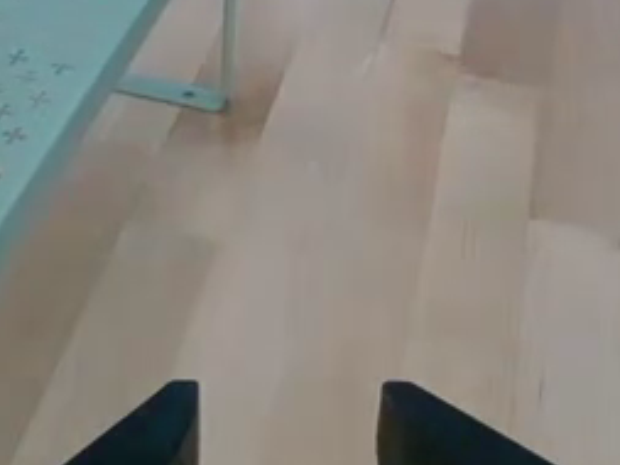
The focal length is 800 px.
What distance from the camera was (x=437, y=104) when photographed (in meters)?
0.456

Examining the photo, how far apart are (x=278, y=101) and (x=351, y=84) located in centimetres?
4.5

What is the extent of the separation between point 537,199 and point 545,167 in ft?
0.078

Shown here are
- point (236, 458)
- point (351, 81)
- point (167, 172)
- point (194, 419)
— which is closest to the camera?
point (194, 419)

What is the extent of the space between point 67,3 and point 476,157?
240mm

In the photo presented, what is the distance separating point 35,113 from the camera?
9.08 inches

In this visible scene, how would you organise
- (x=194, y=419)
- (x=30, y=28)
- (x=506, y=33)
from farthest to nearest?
(x=506, y=33), (x=30, y=28), (x=194, y=419)

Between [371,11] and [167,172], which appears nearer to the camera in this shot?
[167,172]

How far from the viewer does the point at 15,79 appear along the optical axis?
239mm

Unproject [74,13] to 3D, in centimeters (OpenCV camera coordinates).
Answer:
(-7.9, -7.3, 26.2)

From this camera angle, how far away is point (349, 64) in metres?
0.472

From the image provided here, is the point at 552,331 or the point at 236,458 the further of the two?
the point at 552,331

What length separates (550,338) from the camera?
364 mm

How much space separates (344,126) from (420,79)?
61mm

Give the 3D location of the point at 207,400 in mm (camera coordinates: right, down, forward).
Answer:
(-43, 70, 326)

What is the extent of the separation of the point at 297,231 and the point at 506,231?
4.01 inches

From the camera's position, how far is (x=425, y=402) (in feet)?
0.324

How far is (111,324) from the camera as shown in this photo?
0.345 metres

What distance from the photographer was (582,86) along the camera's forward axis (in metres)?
0.477

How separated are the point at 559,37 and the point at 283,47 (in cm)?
16.8

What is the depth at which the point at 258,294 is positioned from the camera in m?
0.363

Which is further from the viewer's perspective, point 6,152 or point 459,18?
point 459,18

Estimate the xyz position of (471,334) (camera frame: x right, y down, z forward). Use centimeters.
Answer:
(7.0, 4.5, 36.0)
